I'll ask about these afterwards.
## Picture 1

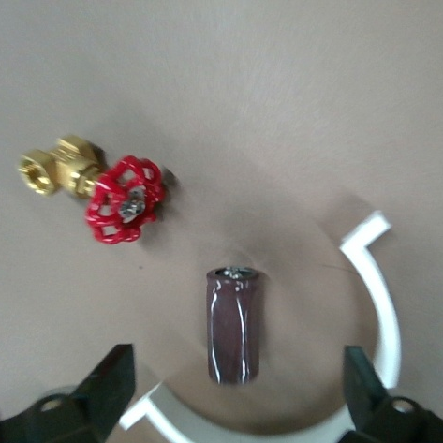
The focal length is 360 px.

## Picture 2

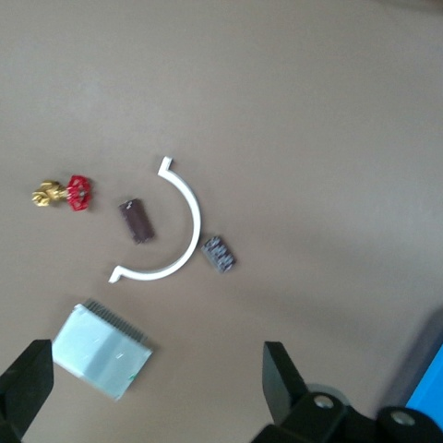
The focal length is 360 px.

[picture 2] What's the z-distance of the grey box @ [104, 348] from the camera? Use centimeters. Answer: 52.5 centimetres.
